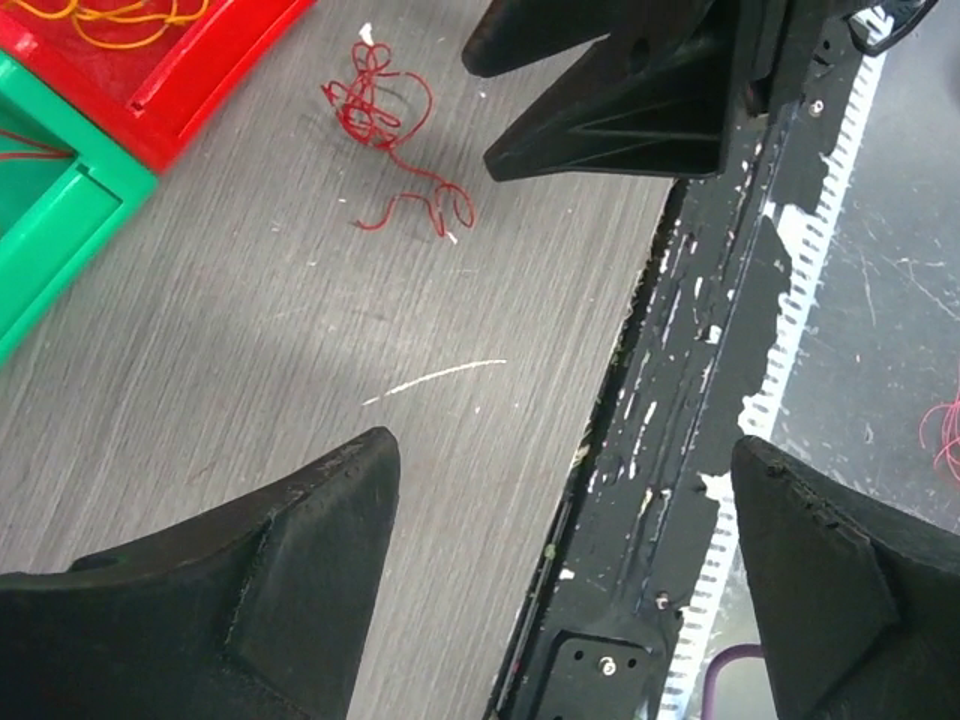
Operator: Sweeping sideways from the photo's centre, which direction gets you to the edge without ever passing the green plastic bin at pixel column 62, row 201, right or left?
Robot: right
Operator: After exchanging the two side halves of this picture, would the left half contain the part of the red plastic bin at pixel column 146, row 90?
Robot: no
